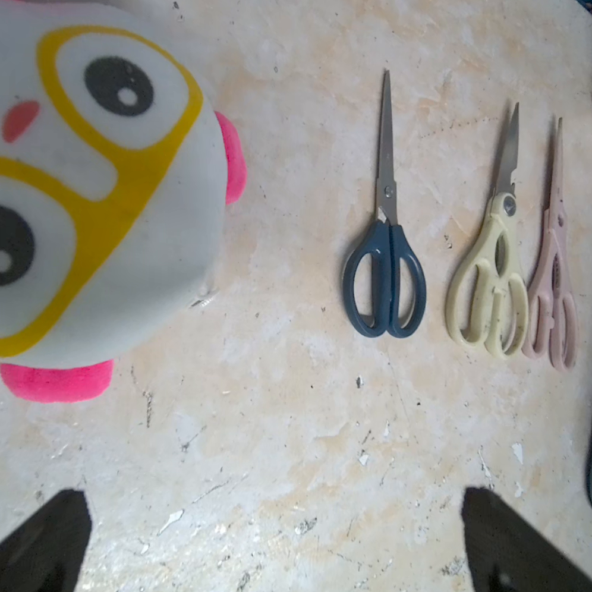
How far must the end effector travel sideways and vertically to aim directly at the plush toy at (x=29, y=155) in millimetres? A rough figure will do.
The offset is 68 millimeters left and 69 millimeters up.
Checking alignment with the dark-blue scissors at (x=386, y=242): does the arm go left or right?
That's right.
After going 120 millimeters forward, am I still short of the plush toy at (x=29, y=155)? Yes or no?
No
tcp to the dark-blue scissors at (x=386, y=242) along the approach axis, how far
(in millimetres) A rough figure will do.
Around 179 millimeters to go.
